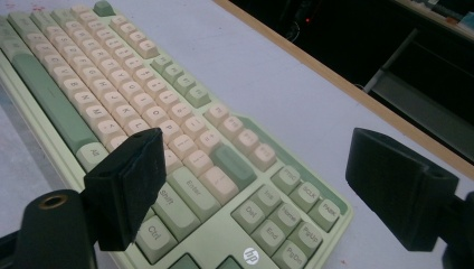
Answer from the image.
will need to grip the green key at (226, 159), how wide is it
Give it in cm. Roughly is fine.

About 2cm across.

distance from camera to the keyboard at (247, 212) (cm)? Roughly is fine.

About 17cm.

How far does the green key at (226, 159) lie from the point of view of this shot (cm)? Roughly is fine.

The camera is 19cm from the green key at (226, 159).

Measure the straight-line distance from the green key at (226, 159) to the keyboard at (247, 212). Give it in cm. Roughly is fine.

They're about 4cm apart.

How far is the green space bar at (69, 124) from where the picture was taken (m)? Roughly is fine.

The depth is 0.18m.

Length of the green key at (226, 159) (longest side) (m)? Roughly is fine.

It comes to about 0.04m.

